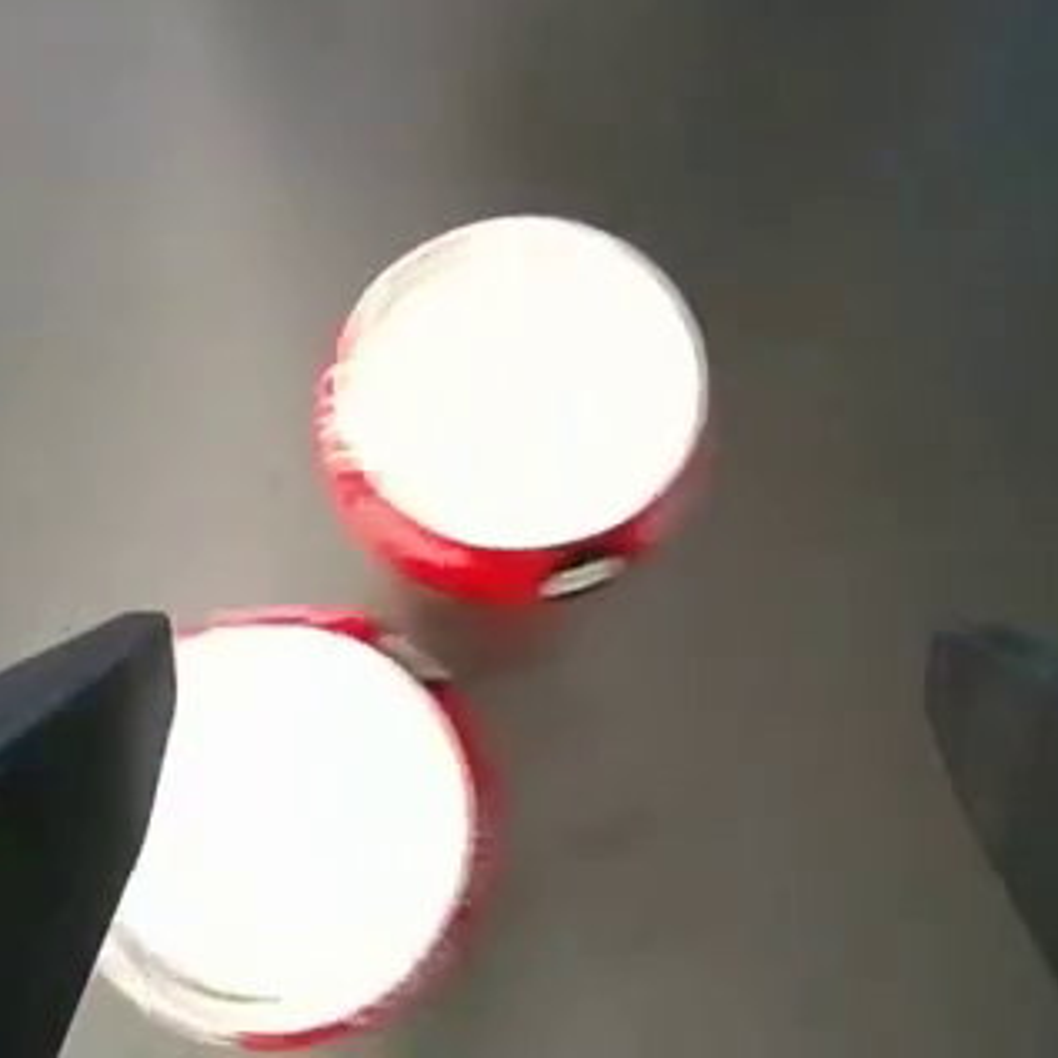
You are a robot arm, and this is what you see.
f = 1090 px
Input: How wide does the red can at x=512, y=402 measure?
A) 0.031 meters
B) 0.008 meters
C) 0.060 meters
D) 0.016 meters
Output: C)
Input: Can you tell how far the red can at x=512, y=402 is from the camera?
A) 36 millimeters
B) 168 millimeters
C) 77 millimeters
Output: B)
